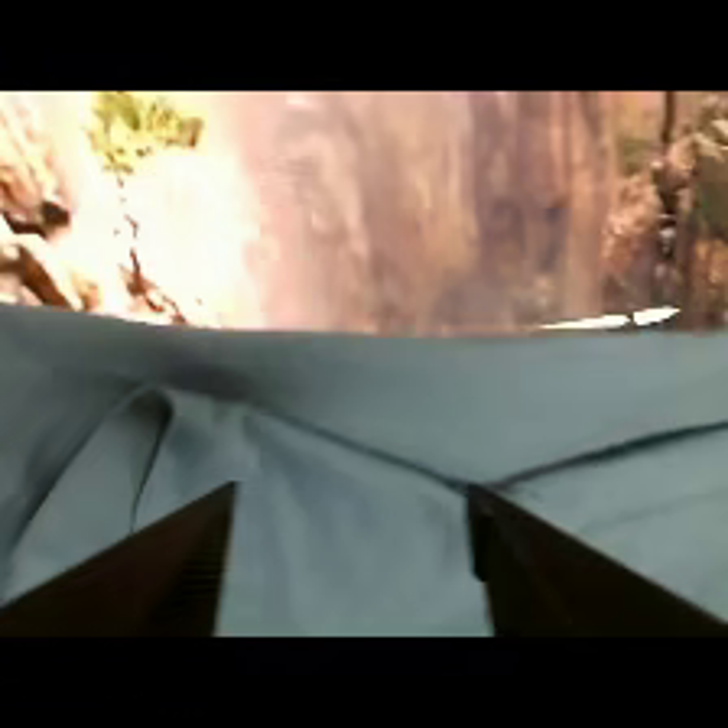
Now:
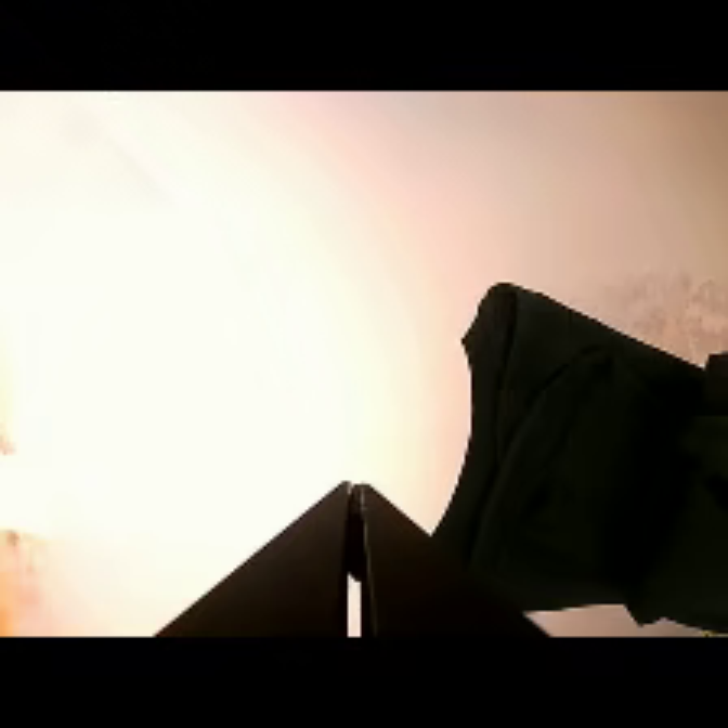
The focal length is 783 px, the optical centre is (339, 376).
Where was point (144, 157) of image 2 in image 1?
out of view
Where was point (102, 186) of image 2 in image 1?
out of view
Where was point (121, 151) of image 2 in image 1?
out of view
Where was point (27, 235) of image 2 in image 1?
out of view
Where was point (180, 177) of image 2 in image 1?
out of view
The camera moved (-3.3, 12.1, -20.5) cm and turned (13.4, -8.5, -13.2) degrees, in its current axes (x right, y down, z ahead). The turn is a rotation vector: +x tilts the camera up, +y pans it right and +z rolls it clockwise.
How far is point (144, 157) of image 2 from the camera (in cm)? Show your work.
Same point in image 1: out of view, so can't triangulate
Depth by eye: about 42.4 cm
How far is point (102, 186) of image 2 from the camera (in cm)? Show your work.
Same point in image 1: out of view, so can't triangulate
Depth by eye: about 41.9 cm
